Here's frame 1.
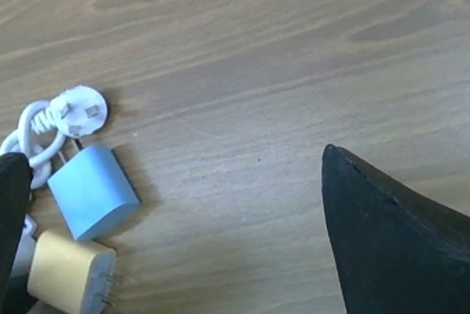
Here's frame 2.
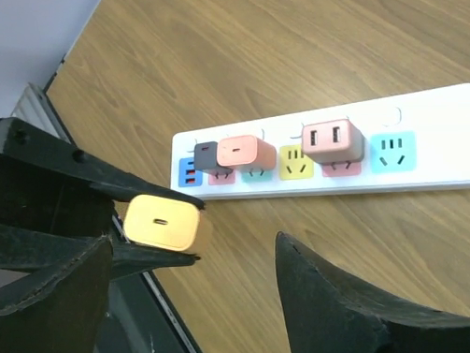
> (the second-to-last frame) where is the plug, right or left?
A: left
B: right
A
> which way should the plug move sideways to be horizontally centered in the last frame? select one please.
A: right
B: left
B
